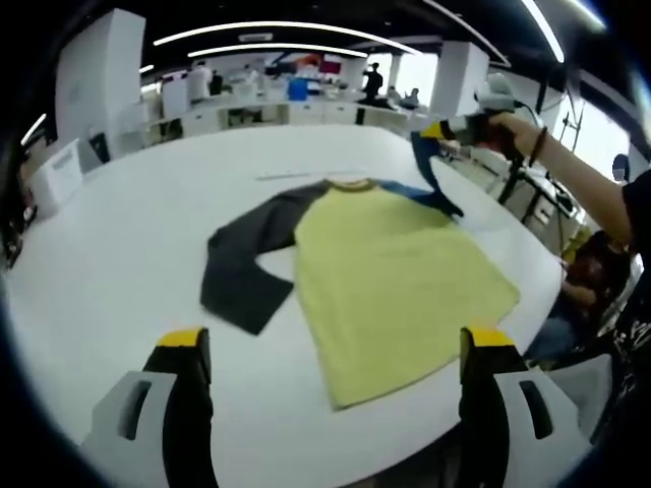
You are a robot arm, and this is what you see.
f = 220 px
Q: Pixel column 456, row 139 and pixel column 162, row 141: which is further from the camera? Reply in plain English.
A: As for pixel column 456, row 139 and pixel column 162, row 141, the farther away is pixel column 162, row 141.
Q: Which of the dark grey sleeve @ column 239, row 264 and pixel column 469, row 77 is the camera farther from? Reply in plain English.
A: Between the dark grey sleeve @ column 239, row 264 and pixel column 469, row 77, the one lying at greater depth is pixel column 469, row 77.
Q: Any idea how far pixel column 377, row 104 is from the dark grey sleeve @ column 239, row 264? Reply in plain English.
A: The real-world distance between pixel column 377, row 104 and the dark grey sleeve @ column 239, row 264 is approximately 2.81 metres.
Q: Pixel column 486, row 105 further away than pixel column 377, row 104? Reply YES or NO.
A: NO
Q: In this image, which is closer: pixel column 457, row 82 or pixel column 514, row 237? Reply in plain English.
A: Comparing pixel column 457, row 82 and pixel column 514, row 237, the smaller distance from the camera belongs to pixel column 514, row 237.
